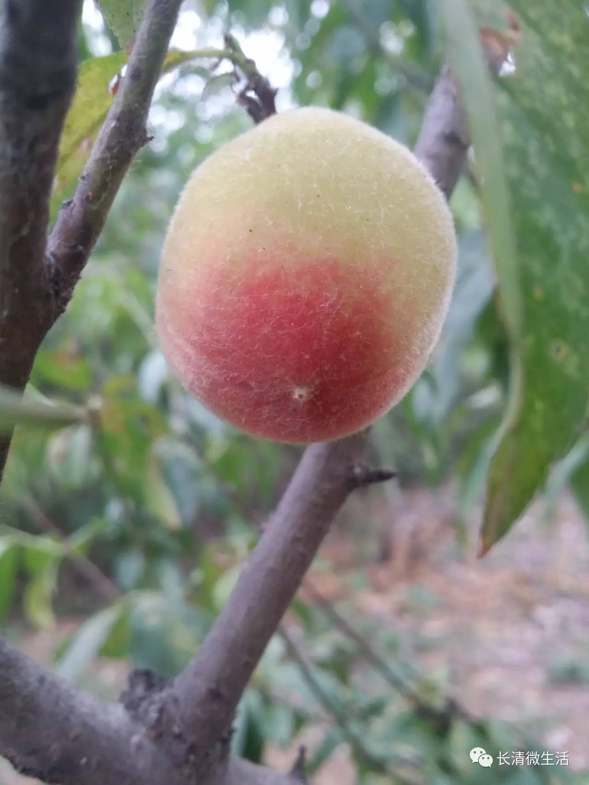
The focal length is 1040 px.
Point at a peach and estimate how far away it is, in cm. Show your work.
Pixel: (305, 277)
Edge pixels: (257, 435), (354, 119)
Span in pixels = √((354 - 257)² + (435 - 119)²) = 331 px
True span ≈ 6.2 cm
Distance from the camera = focal length × true span / span in pixels = 1040 × 6.2 / 331 = 19.5 cm
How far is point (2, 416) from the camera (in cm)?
13.3
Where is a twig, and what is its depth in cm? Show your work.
Pixel: (290, 528)
Edge pixels: (195, 754), (455, 90)
Span in pixels = √((455 - 195)² + (754 - 90)²) = 713 px
True span ≈ 16.5 cm
Distance from the camera = focal length × true span / span in pixels = 1040 × 16.5 / 713 = 24.1 cm
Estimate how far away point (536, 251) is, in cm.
15.0
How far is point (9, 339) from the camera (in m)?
0.172
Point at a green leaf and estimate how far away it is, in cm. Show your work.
Pixel: (92, 116)
Edge pixels: (51, 213), (120, 3)
Span in pixels = √((120 - 51)² + (213 - 3)²) = 221 px
True span ≈ 4.8 cm
Distance from the camera = focal length × true span / span in pixels = 1040 × 4.8 / 221 = 22.6 cm
